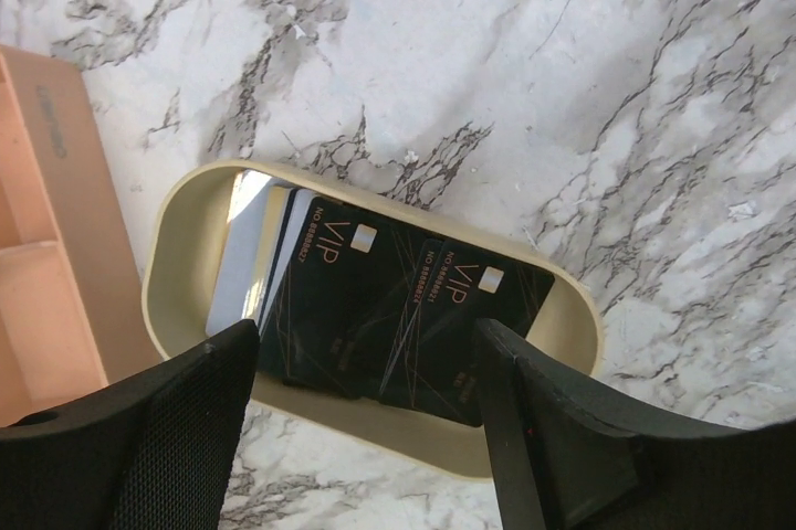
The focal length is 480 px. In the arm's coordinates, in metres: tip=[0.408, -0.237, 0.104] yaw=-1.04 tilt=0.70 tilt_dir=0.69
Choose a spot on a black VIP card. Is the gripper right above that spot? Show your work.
Black VIP card: pixel (482, 286)
Going straight down, the gripper lands at: (389, 285)
Gap right in the picture: about 0.041 m
Gap up in the picture: about -0.001 m
Picture right, in the arm's axes = (cos(yaw), sin(yaw)) = (cos(-1.04), sin(-1.04)) = (0.506, -0.862)
Picture up, in the arm's axes = (-sin(yaw), cos(yaw)) = (0.862, 0.506)
Move = gap right * picture right + gap up * picture up = 0.041 * (0.506, -0.862) + (-0.001) * (0.862, 0.506) = (0.020, -0.036) m
Target = tip + move = (0.408, -0.237) + (0.020, -0.036) = (0.428, -0.273) m
Length of the move = sqrt(0.020^2 + (-0.036)^2) = 0.041 m
Lined up (within 0.02 m)? 0.041 >= 0.02, so no
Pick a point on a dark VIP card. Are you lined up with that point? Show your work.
Dark VIP card: pixel (353, 260)
Going straight down, the gripper lands at: (389, 285)
Gap right in the picture: about -0.016 m
Gap up in the picture: about 0.012 m
Picture right, in the arm's axes = (cos(yaw), sin(yaw)) = (cos(-1.04), sin(-1.04)) = (0.506, -0.862)
Picture up, in the arm's axes = (-sin(yaw), cos(yaw)) = (0.862, 0.506)
Move = gap right * picture right + gap up * picture up = -0.016 * (0.506, -0.862) + 0.012 * (0.862, 0.506) = (0.002, 0.020) m
Target = tip + move = (0.408, -0.237) + (0.002, 0.020) = (0.410, -0.217) m
Length of the move = sqrt(0.002^2 + 0.020^2) = 0.02010 m
Lined up (within 0.02 m)? 0.02010 >= 0.02, so no
